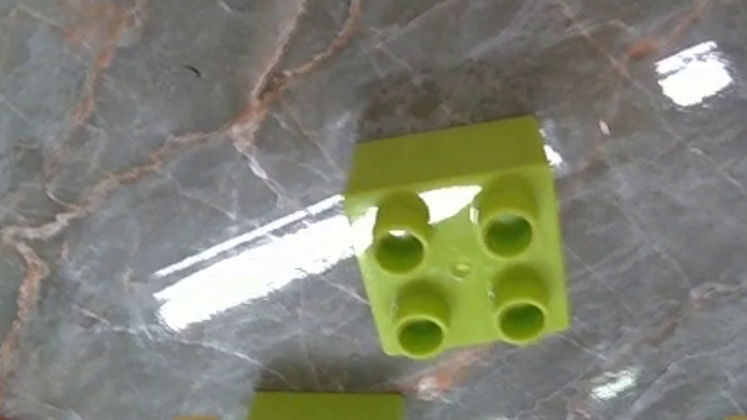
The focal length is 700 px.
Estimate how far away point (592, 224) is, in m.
0.129
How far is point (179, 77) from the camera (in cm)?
11.2
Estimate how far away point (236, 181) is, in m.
0.122
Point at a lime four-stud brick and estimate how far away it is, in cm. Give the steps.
Position in the image: (460, 233)
Endpoints: (439, 131), (473, 345)
Size in the image = sqrt((473 - 439)^2 + (345 - 131)^2) = 217 px
Physical size ≈ 3.6 cm
Depth = focal length * physical size / size in the image = 700 * 3.6 / 217 = 11.6 cm
